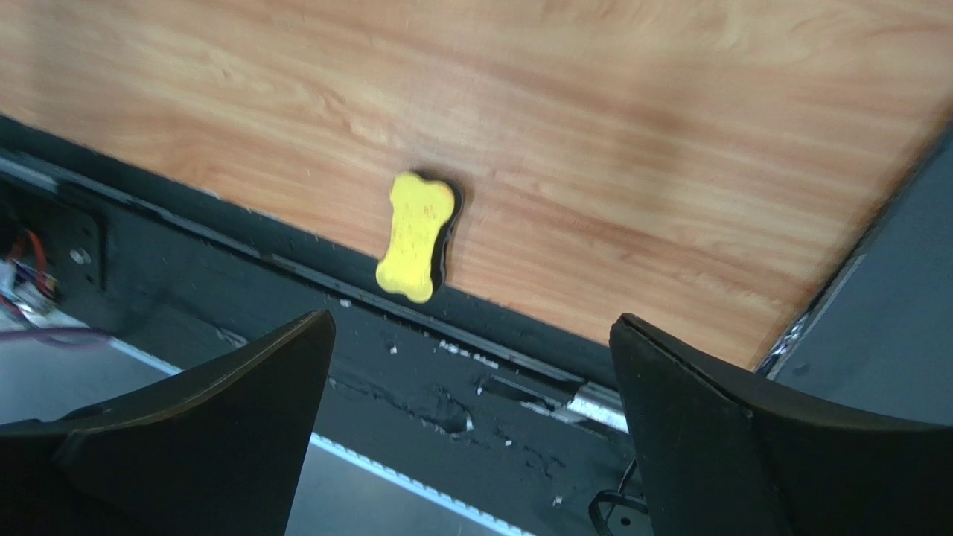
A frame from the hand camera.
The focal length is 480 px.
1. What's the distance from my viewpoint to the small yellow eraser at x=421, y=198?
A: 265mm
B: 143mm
A: 265mm
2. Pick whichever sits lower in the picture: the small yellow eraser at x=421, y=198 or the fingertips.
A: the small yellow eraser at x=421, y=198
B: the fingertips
B: the fingertips
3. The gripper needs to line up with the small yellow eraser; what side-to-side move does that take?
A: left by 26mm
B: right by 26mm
A: left by 26mm
